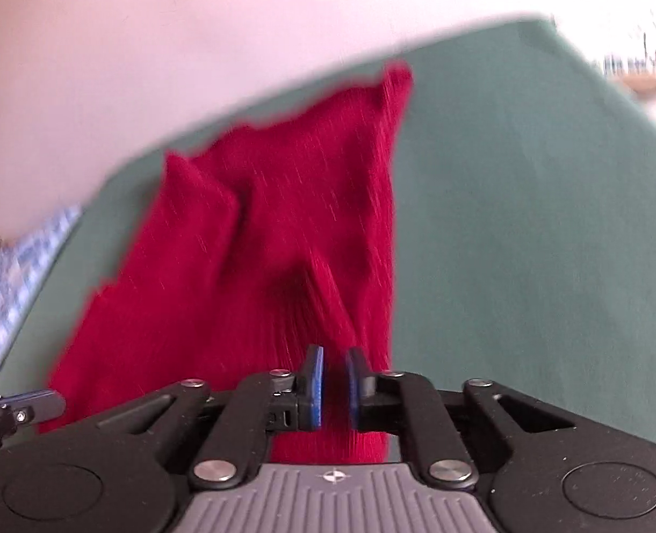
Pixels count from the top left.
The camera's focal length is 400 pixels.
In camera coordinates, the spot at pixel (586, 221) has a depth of 21.9 cm.
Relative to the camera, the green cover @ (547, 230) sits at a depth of 22.8 cm.
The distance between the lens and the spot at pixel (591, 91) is 29.3 cm.
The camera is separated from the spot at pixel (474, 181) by 28.1 cm.
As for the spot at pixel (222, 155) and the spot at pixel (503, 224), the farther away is the spot at pixel (222, 155).
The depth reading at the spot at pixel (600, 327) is 17.6 cm.
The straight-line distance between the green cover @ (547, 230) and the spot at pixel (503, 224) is 3.1 cm.
